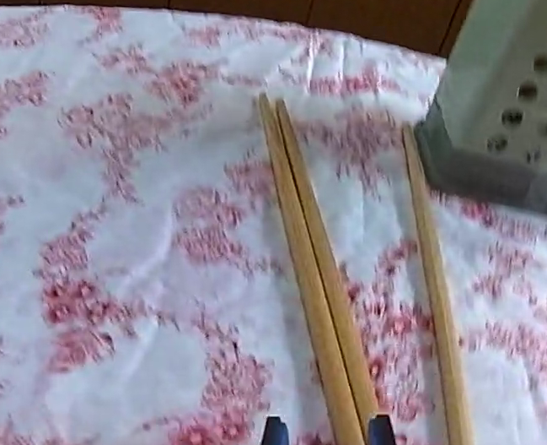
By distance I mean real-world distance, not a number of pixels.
how far point (320,259) from point (244,92)

10.9 cm

Which is the more distant of point (63,41) and point (484,96)?

Point (63,41)

Which has more distance from the camera: point (374,383) or point (320,259)?

Point (320,259)

